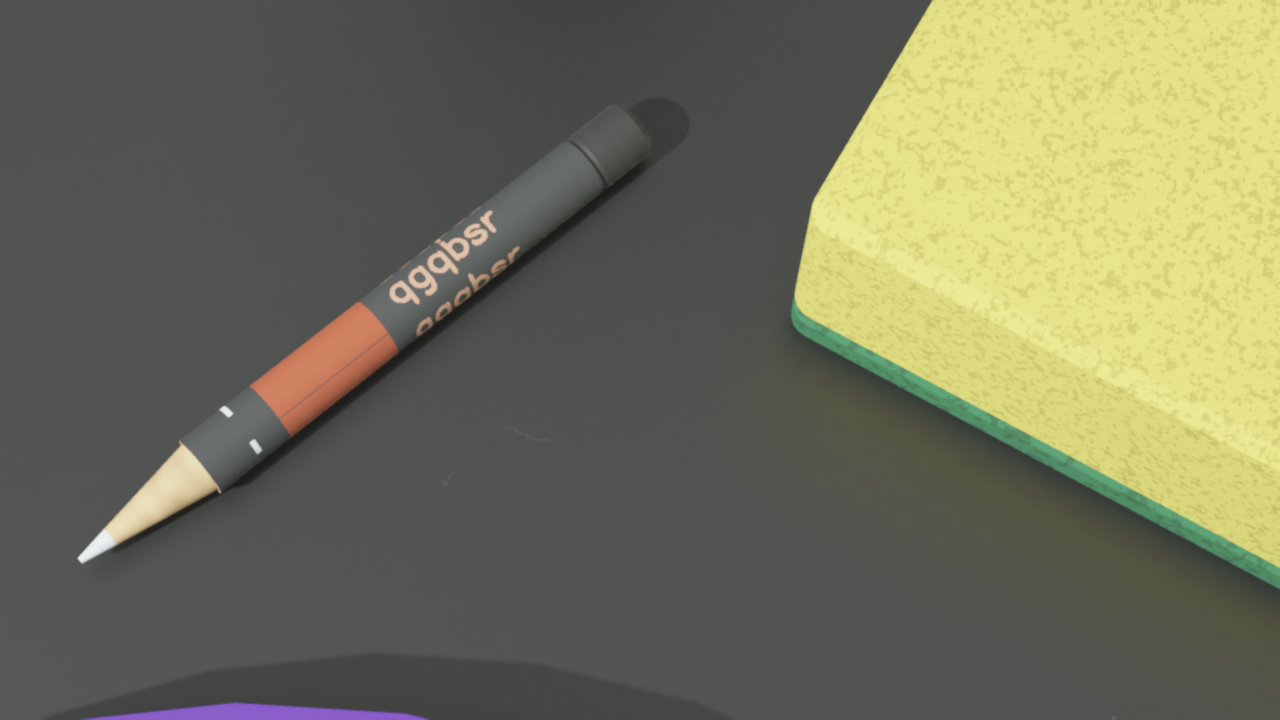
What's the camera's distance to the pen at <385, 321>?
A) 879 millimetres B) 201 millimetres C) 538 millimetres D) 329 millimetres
D
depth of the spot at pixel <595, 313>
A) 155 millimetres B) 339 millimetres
B
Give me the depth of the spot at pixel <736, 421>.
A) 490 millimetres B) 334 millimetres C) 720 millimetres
B
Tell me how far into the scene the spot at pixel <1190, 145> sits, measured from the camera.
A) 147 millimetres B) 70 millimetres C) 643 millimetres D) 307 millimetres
D
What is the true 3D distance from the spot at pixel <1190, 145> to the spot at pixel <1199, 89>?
8 millimetres
